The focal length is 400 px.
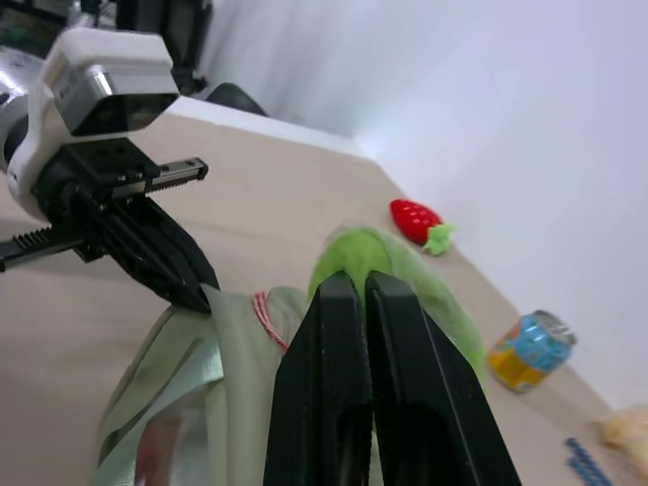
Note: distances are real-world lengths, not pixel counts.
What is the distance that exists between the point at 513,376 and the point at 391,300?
0.45 metres

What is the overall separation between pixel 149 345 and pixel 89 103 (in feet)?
0.40

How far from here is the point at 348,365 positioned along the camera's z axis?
63 millimetres

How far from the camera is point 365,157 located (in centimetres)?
91.3

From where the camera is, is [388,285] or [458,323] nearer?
[388,285]

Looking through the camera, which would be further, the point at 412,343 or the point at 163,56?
the point at 163,56

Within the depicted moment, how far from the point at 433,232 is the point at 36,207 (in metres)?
0.55

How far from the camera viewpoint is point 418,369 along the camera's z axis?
6.4 cm

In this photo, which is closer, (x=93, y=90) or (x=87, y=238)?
(x=93, y=90)

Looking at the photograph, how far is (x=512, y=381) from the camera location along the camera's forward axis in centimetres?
45.5

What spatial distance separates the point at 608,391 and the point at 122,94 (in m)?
0.63

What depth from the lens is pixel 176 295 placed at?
188mm

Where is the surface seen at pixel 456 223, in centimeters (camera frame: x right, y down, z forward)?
(25.0, -3.6, 72.9)

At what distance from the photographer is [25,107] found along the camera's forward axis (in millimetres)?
197

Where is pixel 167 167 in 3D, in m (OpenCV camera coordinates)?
(-0.086, -0.043, 0.226)

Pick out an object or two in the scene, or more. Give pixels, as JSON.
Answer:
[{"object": "plush", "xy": [425, 294]}]

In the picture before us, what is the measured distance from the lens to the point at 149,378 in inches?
8.28

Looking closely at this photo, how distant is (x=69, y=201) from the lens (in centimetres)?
19.2
